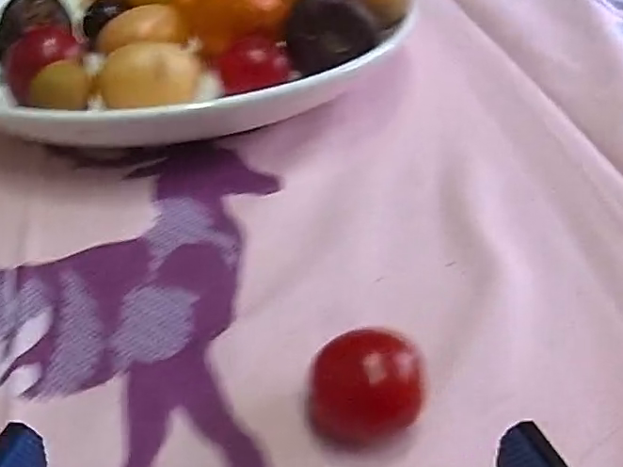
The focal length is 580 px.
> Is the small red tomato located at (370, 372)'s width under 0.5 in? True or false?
False.
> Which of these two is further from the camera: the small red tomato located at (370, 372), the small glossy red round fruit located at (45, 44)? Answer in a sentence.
Of the small red tomato located at (370, 372) and the small glossy red round fruit located at (45, 44), the one with the larger depth is the small glossy red round fruit.
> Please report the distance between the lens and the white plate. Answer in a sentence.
From where the picture was taken, the white plate is about 8.2 in away.
